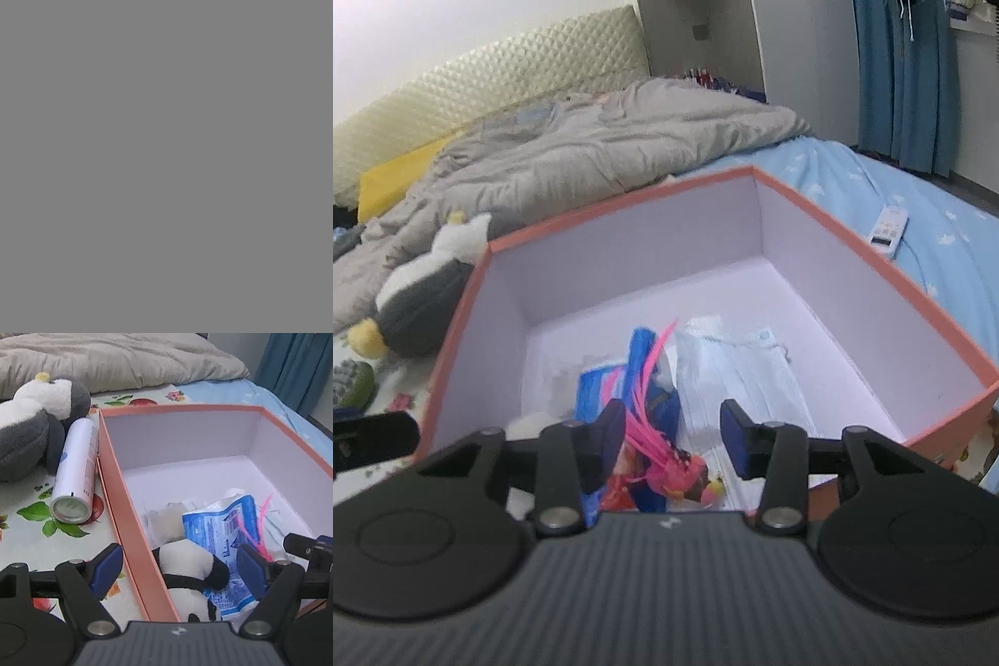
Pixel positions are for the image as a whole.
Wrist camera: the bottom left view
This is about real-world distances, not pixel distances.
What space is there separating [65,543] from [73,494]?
6.8 cm

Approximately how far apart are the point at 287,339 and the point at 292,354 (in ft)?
0.536

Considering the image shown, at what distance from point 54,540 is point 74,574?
10.82 inches

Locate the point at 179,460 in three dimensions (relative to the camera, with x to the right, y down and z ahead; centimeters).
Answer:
(2.3, -7.2, 48.4)

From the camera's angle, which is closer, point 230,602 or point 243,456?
point 230,602

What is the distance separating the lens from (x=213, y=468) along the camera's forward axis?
1.614 feet

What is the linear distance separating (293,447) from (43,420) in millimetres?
417

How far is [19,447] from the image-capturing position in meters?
0.320

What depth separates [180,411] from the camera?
0.412m

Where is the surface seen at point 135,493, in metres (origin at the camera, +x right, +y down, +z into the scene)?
(-0.049, -0.010, 0.419)

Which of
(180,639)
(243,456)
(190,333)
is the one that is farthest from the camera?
(190,333)

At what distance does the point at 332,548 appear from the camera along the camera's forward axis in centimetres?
16.0

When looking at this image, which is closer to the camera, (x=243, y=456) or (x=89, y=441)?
(x=89, y=441)

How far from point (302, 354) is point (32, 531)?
2.297m

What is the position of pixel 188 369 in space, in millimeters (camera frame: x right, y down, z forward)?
(64, -398, 743)

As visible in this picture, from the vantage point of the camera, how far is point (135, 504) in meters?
0.402

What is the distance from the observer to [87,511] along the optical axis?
35.0 cm

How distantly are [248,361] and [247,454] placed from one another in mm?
1994

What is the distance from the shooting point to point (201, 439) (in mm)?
468

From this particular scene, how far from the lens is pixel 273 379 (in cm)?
216.4

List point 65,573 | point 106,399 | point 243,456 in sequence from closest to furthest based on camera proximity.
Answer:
point 65,573 → point 243,456 → point 106,399

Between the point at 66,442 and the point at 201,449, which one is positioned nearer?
the point at 66,442

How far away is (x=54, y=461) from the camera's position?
0.406m
